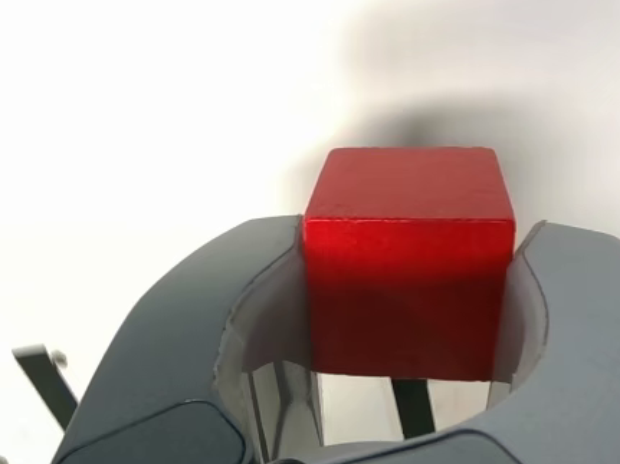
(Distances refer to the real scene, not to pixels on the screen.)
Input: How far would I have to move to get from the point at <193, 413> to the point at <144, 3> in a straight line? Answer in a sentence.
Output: The distance is about 17.9 cm.
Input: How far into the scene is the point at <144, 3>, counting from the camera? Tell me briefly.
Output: Roughly 21.0 cm from the viewpoint.
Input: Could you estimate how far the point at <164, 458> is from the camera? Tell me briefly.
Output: Close to 6.8 cm.
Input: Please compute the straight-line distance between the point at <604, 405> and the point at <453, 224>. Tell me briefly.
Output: About 4.4 cm.
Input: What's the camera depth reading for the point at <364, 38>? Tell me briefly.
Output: Somewhere near 21.1 cm.
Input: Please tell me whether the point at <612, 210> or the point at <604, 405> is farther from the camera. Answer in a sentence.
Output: The farther one is the point at <612, 210>.
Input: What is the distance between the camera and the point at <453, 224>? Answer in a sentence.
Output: That's 10.2 cm.
